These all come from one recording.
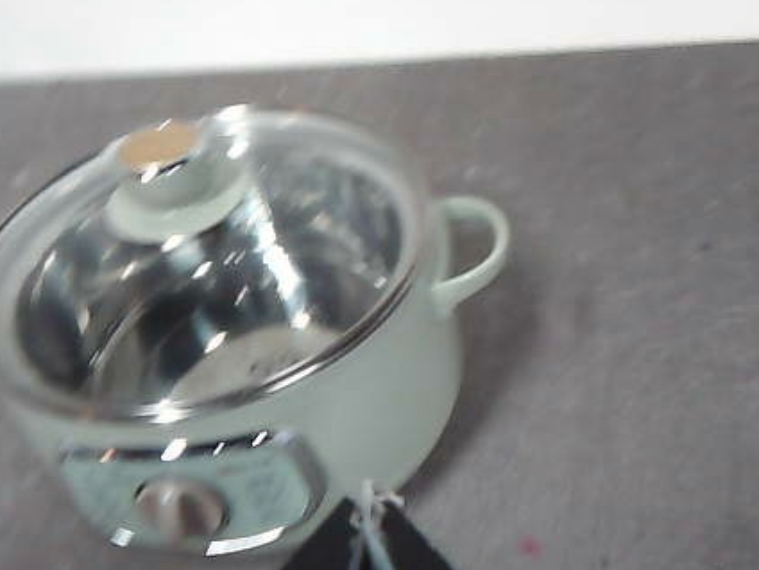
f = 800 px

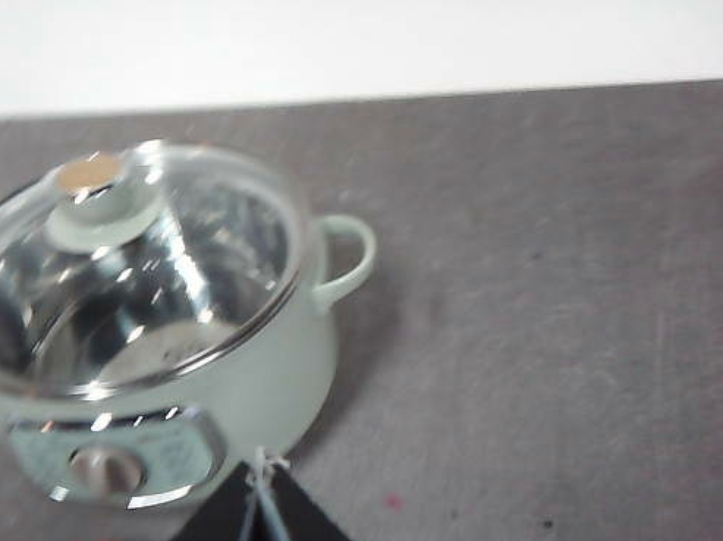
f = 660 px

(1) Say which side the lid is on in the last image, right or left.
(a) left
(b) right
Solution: (a) left
